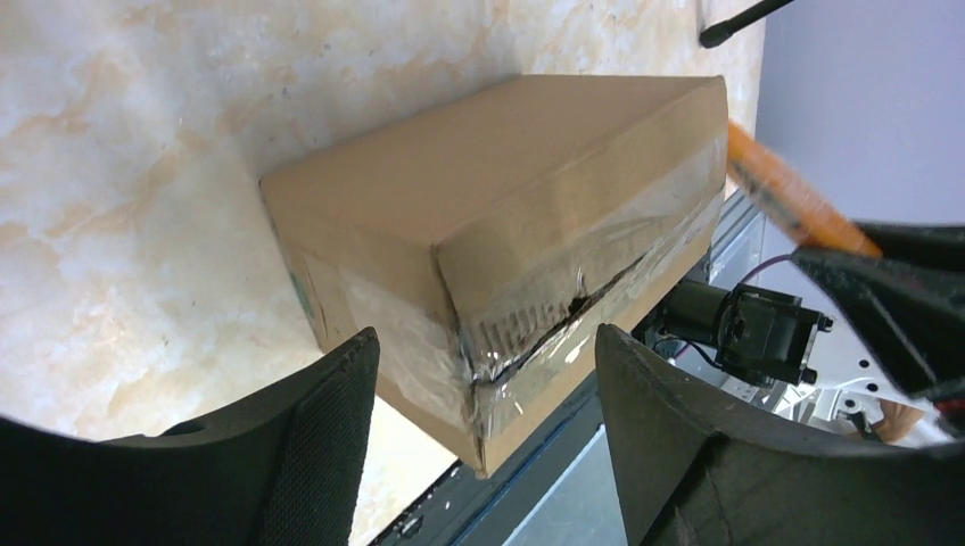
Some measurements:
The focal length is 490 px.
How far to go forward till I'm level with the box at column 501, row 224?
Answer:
0.022 m
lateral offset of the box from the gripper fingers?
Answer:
0.003 m to the right
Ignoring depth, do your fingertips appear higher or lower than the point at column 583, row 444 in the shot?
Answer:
higher
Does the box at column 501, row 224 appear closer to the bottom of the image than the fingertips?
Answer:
no
